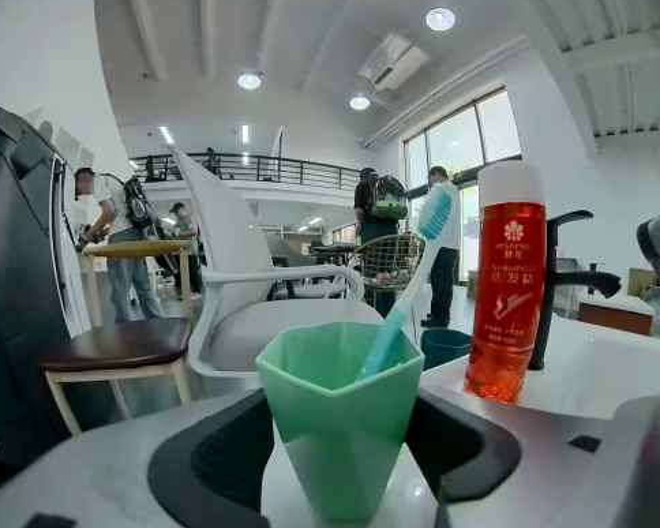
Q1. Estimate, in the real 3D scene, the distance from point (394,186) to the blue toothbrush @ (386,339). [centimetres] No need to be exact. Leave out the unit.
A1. 180

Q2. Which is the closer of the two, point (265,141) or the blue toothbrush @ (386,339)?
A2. blue toothbrush @ (386,339)

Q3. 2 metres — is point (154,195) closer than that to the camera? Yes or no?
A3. No.

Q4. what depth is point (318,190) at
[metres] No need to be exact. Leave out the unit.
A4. 5.71

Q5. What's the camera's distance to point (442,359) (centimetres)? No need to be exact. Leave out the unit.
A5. 72

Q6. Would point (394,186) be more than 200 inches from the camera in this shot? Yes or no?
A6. No.

